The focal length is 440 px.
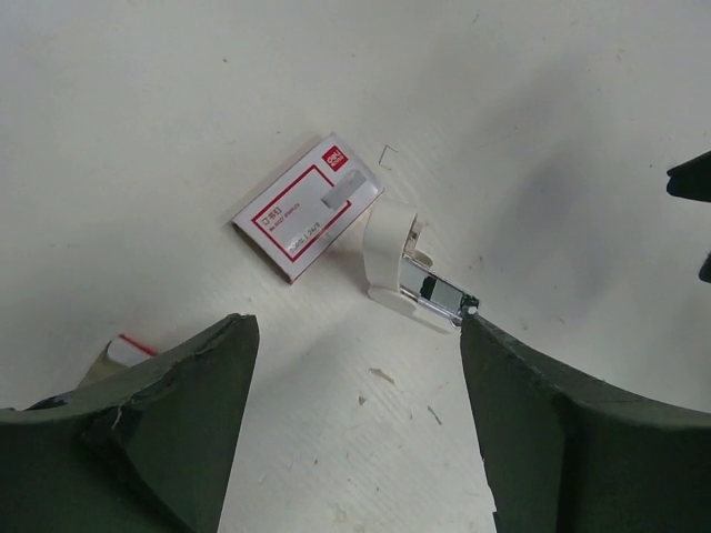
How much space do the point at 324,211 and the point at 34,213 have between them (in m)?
0.12

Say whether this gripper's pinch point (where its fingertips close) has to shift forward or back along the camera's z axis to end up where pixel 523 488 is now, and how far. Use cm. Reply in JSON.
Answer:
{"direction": "back", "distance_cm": 5.7}

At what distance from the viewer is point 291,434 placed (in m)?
0.20

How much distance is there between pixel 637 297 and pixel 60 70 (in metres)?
0.36

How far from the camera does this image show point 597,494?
65 mm

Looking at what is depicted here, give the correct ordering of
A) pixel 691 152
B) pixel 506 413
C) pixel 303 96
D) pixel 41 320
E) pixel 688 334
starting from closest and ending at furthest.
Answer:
pixel 506 413 < pixel 41 320 < pixel 303 96 < pixel 688 334 < pixel 691 152

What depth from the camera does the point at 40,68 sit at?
179 millimetres

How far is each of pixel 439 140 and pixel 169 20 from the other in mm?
151

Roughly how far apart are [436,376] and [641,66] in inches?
11.73

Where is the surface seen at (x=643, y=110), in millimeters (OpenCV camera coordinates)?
(220, -123, 329)

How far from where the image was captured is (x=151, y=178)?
0.19 meters

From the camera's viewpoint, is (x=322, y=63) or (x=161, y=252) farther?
(x=322, y=63)

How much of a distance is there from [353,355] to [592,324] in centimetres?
16.8

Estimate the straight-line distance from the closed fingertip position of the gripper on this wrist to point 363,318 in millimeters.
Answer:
72

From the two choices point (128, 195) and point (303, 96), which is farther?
point (303, 96)

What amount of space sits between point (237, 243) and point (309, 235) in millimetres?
34

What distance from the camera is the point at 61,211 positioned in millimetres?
176

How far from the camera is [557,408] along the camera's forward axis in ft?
0.25

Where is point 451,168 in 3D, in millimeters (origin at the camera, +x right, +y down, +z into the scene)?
(56, -60, 253)

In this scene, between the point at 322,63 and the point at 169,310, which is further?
the point at 322,63

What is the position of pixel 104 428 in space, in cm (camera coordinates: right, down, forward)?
(-3.7, 2.3, 6.4)

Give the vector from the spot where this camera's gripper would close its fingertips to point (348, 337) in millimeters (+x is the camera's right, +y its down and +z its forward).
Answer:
(-4, 15, 67)

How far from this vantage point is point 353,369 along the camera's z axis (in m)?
0.22

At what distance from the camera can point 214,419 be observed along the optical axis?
0.363 feet

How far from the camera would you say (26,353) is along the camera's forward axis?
16.6cm

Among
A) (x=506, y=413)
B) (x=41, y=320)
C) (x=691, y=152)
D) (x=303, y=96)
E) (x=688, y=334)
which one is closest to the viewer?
(x=506, y=413)

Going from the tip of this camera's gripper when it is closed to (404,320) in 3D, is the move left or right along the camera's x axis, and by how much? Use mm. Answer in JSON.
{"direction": "right", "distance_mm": 26}
